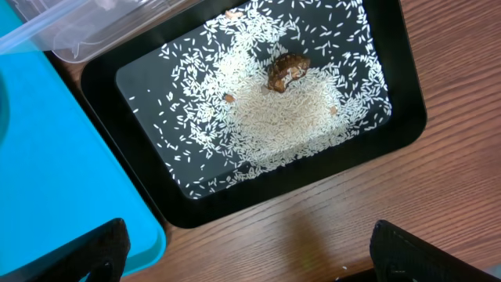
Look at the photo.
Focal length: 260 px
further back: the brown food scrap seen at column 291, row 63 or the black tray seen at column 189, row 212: the black tray
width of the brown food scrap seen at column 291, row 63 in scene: 2.6 centimetres
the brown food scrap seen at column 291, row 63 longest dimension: 4.1 centimetres
